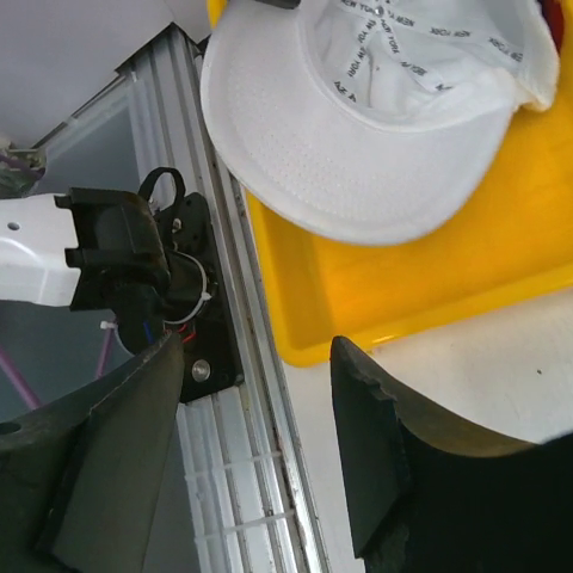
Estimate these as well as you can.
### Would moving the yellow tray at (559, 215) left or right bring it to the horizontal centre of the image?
left

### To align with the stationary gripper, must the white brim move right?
no

